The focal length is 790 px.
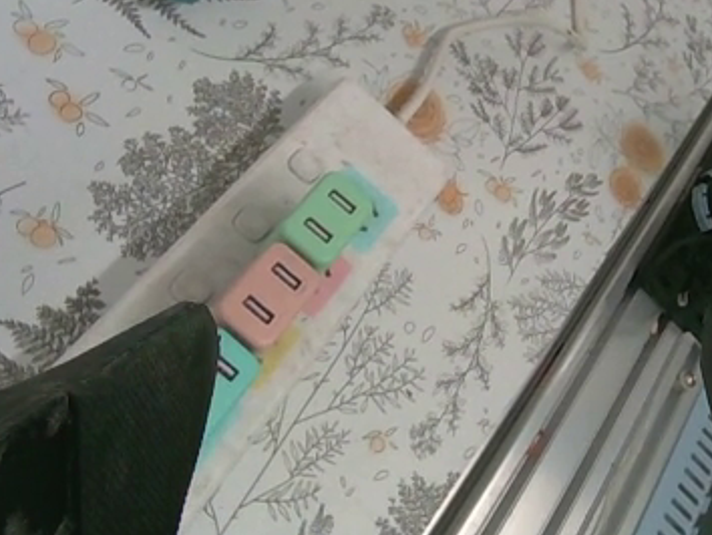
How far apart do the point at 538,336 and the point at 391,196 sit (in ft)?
0.41

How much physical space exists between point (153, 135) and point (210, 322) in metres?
0.26

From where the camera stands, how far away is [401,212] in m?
0.40

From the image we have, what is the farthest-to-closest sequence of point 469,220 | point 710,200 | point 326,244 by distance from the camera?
point 710,200, point 469,220, point 326,244

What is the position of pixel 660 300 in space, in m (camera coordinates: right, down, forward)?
(0.194, 0.021, 0.485)

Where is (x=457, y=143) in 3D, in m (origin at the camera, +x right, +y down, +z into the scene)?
(0.061, -0.074, 0.463)

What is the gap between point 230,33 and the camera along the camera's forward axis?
422 mm

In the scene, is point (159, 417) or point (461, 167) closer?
point (159, 417)

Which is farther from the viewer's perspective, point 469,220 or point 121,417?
point 469,220

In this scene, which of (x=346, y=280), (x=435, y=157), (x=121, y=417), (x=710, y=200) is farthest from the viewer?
(x=710, y=200)

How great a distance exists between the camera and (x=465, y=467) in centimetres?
40.0

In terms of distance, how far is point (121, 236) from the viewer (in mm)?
366

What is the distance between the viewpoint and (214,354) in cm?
15.3

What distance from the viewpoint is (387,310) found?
0.41 meters

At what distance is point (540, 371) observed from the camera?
0.44 meters

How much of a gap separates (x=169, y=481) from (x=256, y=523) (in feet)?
0.76

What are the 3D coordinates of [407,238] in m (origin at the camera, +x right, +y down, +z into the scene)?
(0.028, -0.016, 0.428)

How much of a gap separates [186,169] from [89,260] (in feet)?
0.21

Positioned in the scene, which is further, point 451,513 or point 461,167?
point 461,167

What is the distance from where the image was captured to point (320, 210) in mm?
322

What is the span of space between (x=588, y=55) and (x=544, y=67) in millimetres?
48

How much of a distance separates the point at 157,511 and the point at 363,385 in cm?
26.6

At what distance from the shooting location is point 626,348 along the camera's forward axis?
1.538 ft
